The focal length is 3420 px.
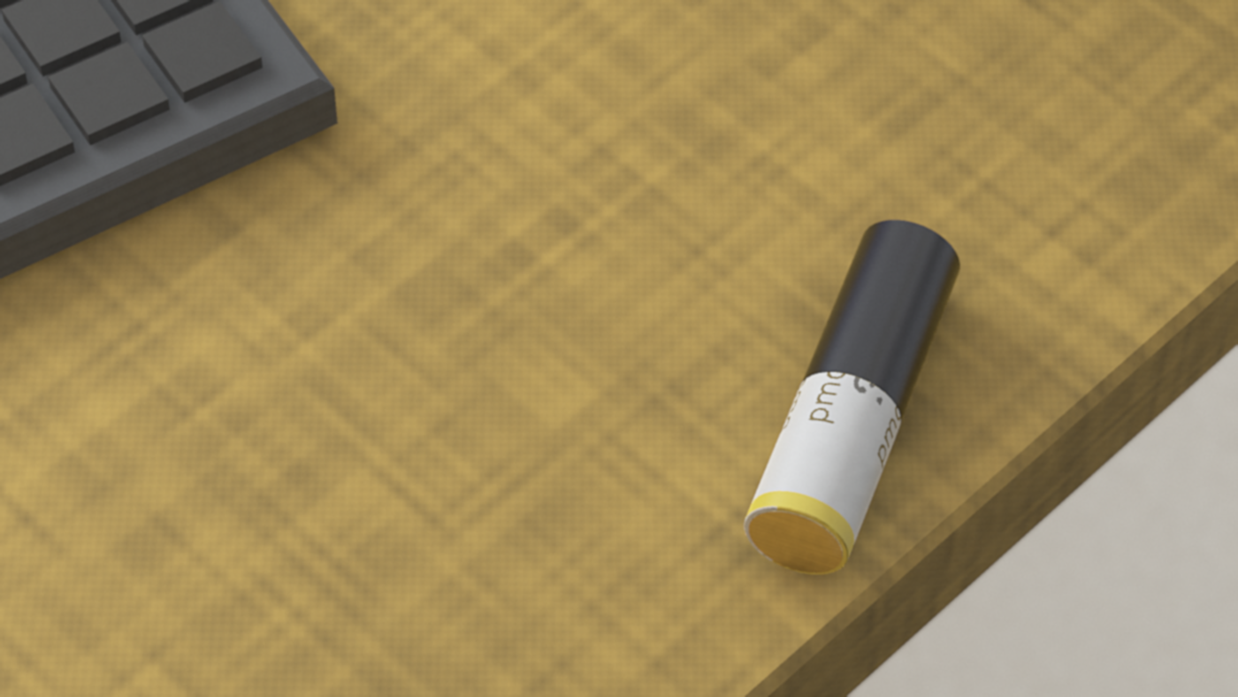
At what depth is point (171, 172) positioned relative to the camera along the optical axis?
2.014 feet

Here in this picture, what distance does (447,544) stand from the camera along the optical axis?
1.898ft

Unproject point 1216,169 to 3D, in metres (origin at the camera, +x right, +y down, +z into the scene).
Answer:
(0.110, -0.033, 0.629)

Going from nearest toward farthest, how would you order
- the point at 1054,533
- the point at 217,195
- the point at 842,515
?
the point at 842,515, the point at 217,195, the point at 1054,533

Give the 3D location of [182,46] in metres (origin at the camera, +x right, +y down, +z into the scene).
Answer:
(-0.079, -0.055, 0.622)

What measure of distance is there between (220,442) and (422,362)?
38 mm

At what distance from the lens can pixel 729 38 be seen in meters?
0.647

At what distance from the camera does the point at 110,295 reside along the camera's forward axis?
609 millimetres

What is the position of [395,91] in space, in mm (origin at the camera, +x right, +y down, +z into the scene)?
(-42, -48, 638)

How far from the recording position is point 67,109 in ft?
2.016

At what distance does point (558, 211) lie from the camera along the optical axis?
2.039 feet

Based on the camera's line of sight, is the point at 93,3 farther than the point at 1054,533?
No

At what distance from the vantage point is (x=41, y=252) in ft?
2.000

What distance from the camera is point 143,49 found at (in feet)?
2.051

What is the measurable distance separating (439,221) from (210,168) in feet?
0.140

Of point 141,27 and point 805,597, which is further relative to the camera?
point 141,27

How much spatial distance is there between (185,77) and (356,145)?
3.5cm

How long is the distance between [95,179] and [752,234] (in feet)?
0.387

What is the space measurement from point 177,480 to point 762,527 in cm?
10.1

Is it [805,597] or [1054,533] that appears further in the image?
[1054,533]

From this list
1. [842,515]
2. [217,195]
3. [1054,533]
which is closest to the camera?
[842,515]

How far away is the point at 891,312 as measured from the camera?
58.6cm

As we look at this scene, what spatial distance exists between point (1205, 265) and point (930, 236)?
0.055m
